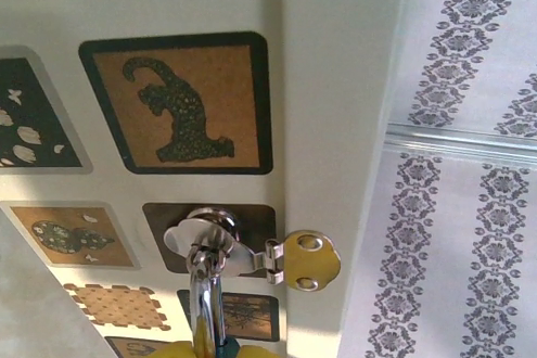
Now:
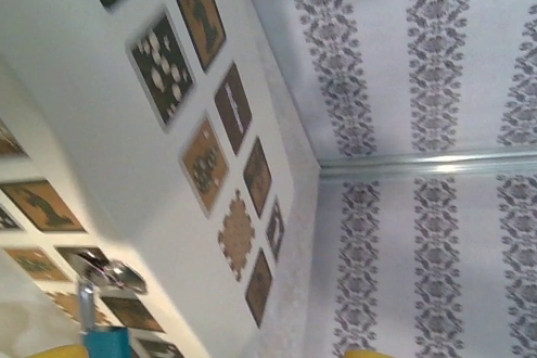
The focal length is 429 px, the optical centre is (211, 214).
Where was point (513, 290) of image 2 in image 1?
[476, 281]
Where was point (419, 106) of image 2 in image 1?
[430, 76]
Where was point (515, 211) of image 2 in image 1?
[494, 203]
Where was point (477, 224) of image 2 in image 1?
[455, 210]
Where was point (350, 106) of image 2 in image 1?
hidden
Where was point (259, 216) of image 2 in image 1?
hidden
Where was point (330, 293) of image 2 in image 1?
hidden
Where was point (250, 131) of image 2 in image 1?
hidden
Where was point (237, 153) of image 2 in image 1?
hidden
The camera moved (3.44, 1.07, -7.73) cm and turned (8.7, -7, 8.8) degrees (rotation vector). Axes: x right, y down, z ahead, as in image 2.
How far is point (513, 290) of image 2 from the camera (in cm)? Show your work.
Same point in image 1: (476, 281)
Lens distortion: small
Without the rotation = (476, 281) rotated by (-8.7, 7, -8.8) degrees = (578, 308)
Parallax in x = 578 - 513 = 65 px
Pixels from centre = 578 - 211 = 367 px
Depth = (focal length * move right - pixels from centre * move ahead) / parallax = (429 * 3.44 - 367 * (-7.73)) / 65 = (1475.76 - (-2836.91)) / 65 = 4312.67 / 65 = 66.3 cm
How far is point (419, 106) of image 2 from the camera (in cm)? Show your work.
Same point in image 1: (430, 76)
Lens distortion: small
Without the rotation = (430, 76) rotated by (-8.7, 7, -8.8) degrees = (469, 102)
Parallax in x = 469 - 419 = 50 px
Pixels from centre = 469 - 211 = 258 px
Depth = (focal length * move right - pixels from centre * move ahead) / parallax = (429 * 3.44 - 258 * (-7.73)) / 50 = (1475.76 - (-1994.34)) / 50 = 3470.1 / 50 = 69.4 cm
